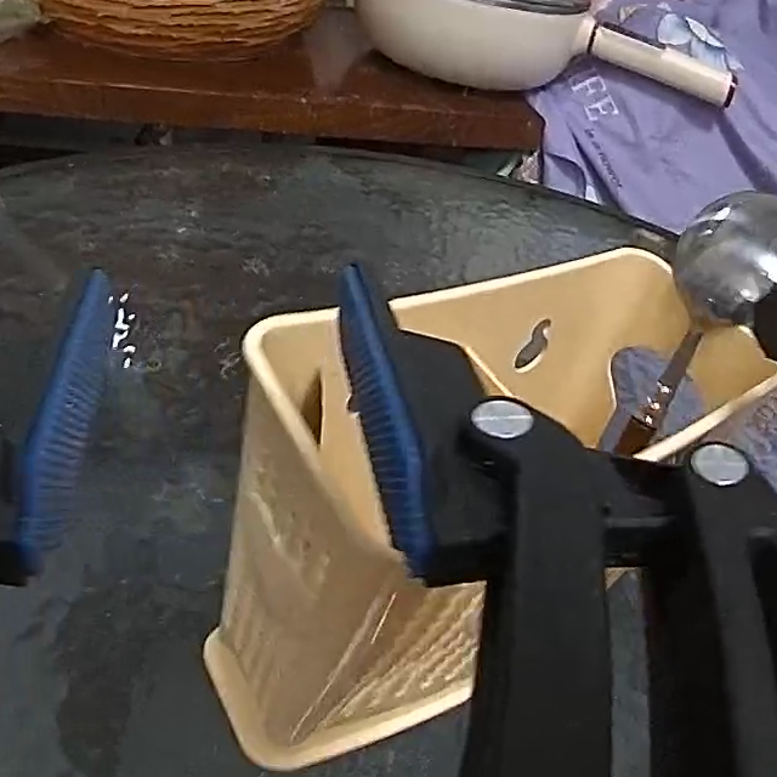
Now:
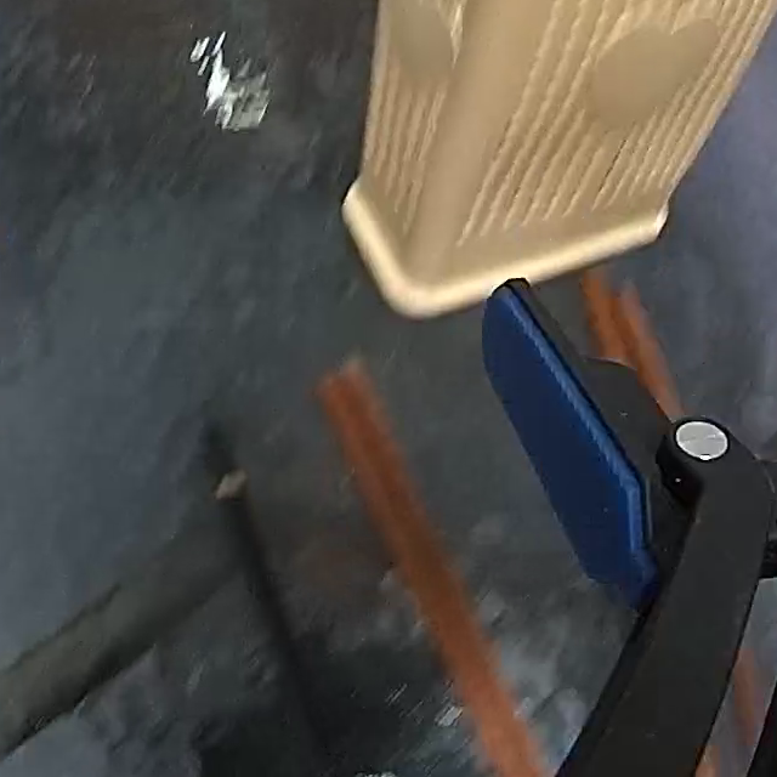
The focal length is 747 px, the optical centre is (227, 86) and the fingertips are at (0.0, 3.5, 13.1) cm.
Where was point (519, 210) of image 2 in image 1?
[389, 681]
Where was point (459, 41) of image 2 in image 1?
[313, 614]
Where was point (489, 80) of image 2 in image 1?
[346, 646]
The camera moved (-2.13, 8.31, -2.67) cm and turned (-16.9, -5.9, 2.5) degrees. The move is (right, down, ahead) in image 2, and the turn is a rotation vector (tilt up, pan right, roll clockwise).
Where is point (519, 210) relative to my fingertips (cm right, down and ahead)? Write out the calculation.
Same point in image 1: (389, 681)
Lens distortion: too large to triangulate
Depth ~ 23.0 cm
Right of the camera ~ 9.6 cm
Down from the camera ~ 4.1 cm
From the fingertips = (right, down, depth) - fingertips = (9.6, 4.1, 23.0) - (0.0, 3.5, 13.1) = (9.6, 0.6, 9.9) cm
Between the fingers? no
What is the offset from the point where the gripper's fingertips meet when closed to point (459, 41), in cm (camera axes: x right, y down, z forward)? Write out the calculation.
Same point in image 1: (313, 614)
Lens distortion: too large to triangulate
Depth ~ 18.6 cm
Right of the camera ~ 6.0 cm
Down from the camera ~ -1.1 cm
From the fingertips = (right, down, depth) - fingertips = (6.0, -1.1, 18.6) - (0.0, 3.5, 13.1) = (6.0, -4.6, 5.5) cm
Between the fingers? no
